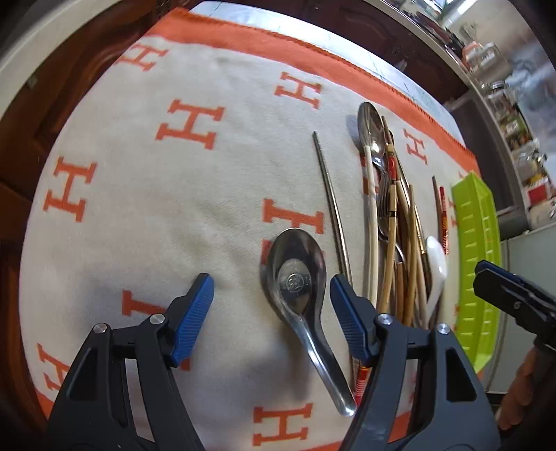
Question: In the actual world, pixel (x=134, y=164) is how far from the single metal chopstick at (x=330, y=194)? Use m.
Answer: About 0.139m.

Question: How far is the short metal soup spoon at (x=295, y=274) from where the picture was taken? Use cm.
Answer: About 12.3cm.

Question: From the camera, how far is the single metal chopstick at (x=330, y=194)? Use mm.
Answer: About 152mm.

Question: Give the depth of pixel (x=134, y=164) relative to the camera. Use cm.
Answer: The camera is 11.7cm from pixel (x=134, y=164).

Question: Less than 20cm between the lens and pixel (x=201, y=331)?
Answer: yes

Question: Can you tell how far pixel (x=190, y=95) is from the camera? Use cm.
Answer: It's about 14.2cm away.

